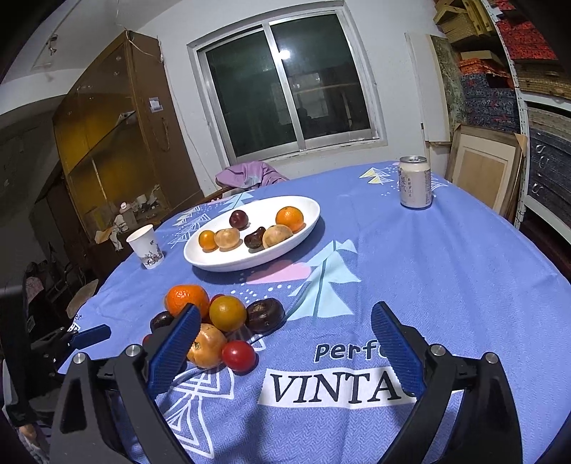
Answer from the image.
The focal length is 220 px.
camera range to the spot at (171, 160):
1.24 metres
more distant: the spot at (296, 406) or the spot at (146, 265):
the spot at (146, 265)
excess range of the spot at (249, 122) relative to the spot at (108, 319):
1.16 metres
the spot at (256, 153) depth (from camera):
1.56 metres
